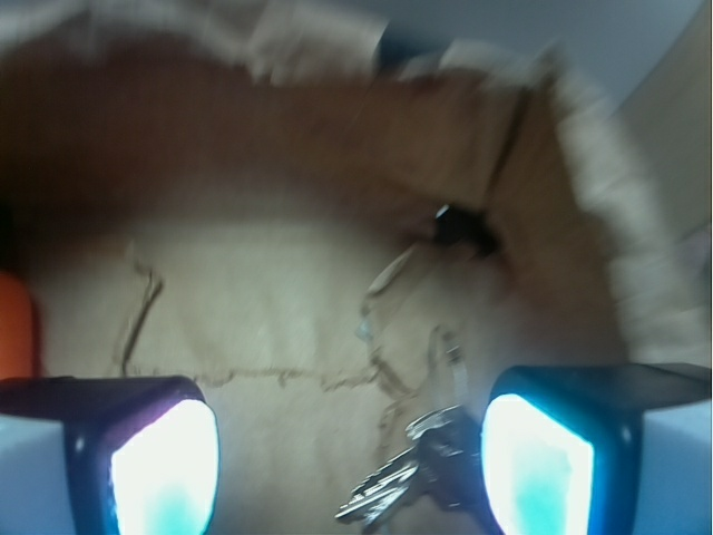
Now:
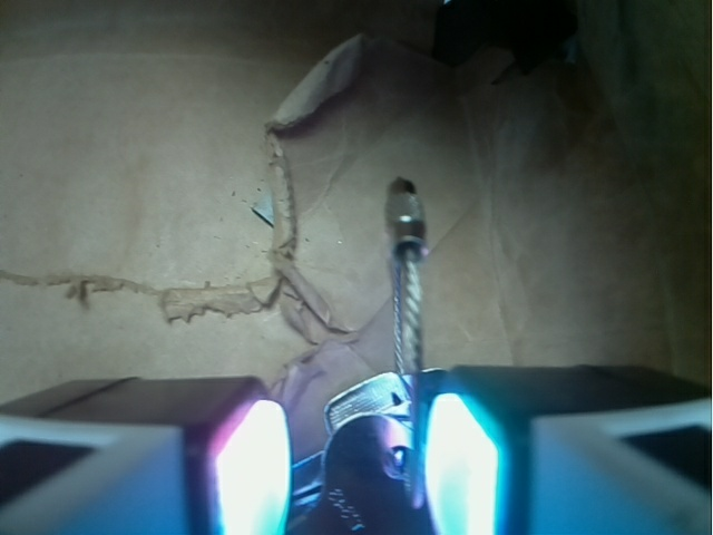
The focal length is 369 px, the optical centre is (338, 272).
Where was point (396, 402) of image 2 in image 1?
[444, 422]
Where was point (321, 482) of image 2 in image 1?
[410, 465]
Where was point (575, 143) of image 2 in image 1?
[511, 290]
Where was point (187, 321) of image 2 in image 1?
[333, 391]
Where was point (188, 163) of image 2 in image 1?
[322, 308]
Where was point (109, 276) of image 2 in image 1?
[293, 369]
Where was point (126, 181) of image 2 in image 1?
[293, 319]
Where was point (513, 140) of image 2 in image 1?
[481, 289]
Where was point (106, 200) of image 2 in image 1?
[285, 329]
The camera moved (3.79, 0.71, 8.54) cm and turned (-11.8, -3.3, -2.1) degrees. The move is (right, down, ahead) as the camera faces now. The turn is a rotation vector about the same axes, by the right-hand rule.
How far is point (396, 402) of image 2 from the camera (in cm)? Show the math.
Same point in image 1: (444, 422)
Lens distortion: small
With the camera's turn undone = (444, 422) rotated by (11.8, 3.3, 2.1) degrees = (456, 345)
Disparity in x = 456 - 396 = 60 px
Pixels from centre = 456 - 338 = 118 px
Depth = (focal length × move right - pixels from centre × move ahead) / disparity = (369 × 3.79 - 118 × 8.54) / 60 = (1398.51 - 1007.72) / 60 = 390.79 / 60 = 6.5 cm
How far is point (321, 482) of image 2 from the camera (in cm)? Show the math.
Same point in image 1: (410, 465)
Lens distortion: small
With the camera's turn undone = (410, 465) rotated by (11.8, 3.3, 2.1) degrees = (420, 381)
Disparity in y = 381 - 482 = -101 px
Pixels from centre = 381 - 272 = 109 px
Depth = (focal length × move down - pixels from centre × move ahead) / disparity = (369 × 0.71 - 109 × 8.54) / (-101) = (261.99 - 930.86) / (-101) = -668.87 / (-101) = 6.6 cm
